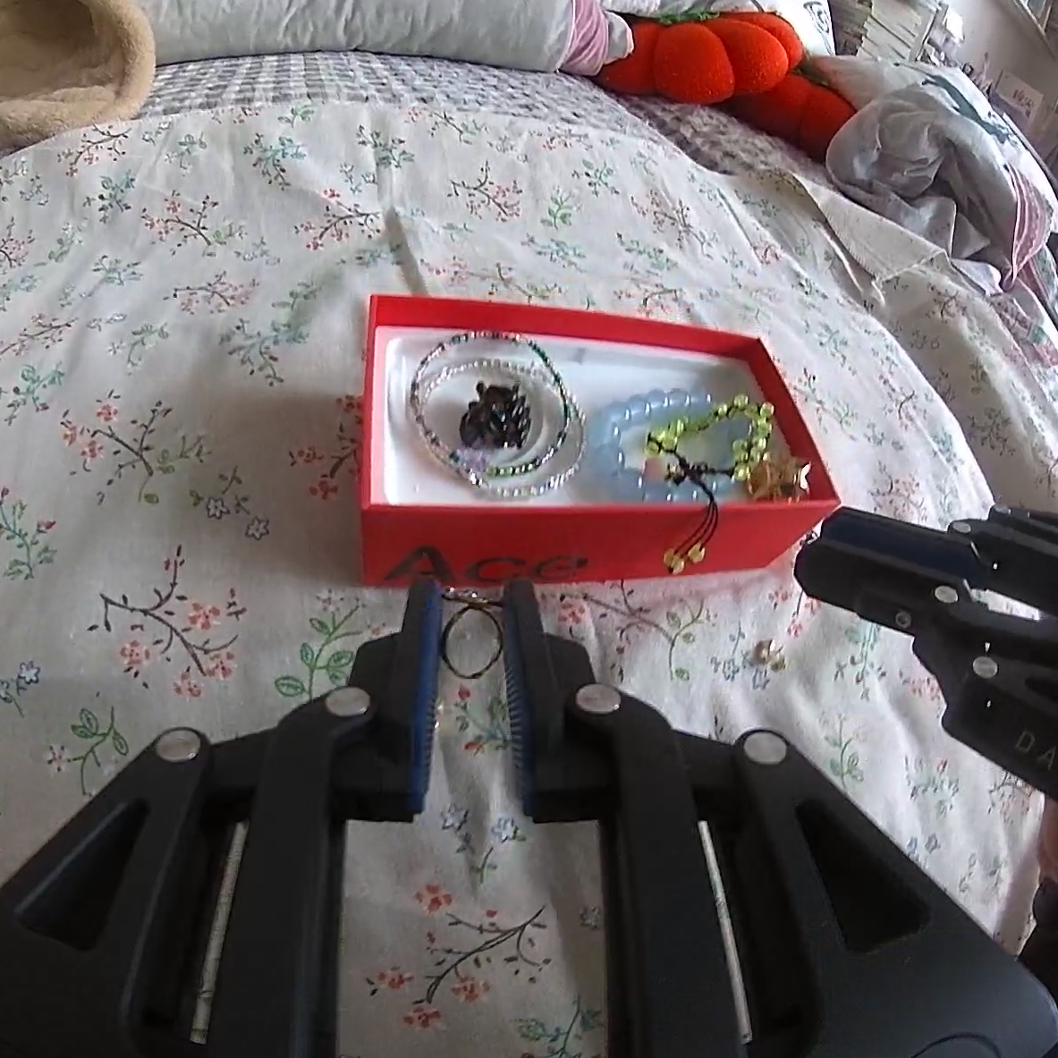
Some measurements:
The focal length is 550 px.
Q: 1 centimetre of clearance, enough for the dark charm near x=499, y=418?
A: no
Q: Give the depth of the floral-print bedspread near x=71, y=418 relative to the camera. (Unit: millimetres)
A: approx. 204 millimetres
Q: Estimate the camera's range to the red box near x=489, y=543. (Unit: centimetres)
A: approx. 16.7 centimetres
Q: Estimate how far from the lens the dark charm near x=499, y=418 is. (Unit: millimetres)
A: approx. 183 millimetres
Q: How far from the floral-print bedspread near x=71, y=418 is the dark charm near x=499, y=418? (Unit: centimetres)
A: approx. 19.2 centimetres
